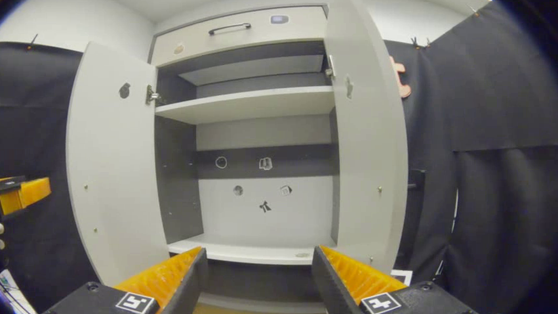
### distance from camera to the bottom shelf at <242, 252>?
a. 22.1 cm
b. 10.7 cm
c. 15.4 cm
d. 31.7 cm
d. 31.7 cm

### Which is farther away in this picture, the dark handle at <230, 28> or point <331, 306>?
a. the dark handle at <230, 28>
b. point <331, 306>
a. the dark handle at <230, 28>

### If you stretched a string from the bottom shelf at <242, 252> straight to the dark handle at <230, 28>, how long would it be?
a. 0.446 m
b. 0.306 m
a. 0.446 m

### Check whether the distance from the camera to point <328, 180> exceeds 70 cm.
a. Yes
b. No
b. No

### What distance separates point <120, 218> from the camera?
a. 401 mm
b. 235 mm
b. 235 mm

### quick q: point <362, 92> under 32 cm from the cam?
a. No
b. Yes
b. Yes

